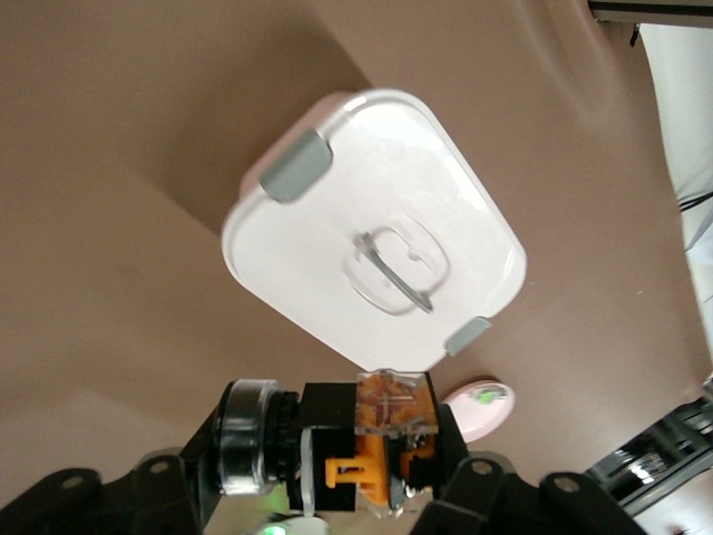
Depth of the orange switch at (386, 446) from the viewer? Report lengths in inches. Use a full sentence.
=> The camera sees the orange switch at (386, 446) at a depth of 4.6 inches.
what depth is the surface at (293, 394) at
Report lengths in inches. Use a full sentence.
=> The surface at (293, 394) is at a depth of 5.4 inches.
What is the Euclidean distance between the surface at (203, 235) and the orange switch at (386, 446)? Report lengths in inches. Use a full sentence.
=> The real-world distance between the surface at (203, 235) and the orange switch at (386, 446) is approximately 18.5 inches.
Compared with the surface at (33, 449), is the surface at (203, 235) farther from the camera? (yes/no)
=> no
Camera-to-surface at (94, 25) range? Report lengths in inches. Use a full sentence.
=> The distance from the camera to the surface at (94, 25) comes out to 15.5 inches.
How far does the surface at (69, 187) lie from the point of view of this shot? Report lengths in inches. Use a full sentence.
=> The surface at (69, 187) sits 18.1 inches from the camera.
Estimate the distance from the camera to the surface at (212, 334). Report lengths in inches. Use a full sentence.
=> From where the picture was taken, the surface at (212, 334) is about 24.1 inches away.
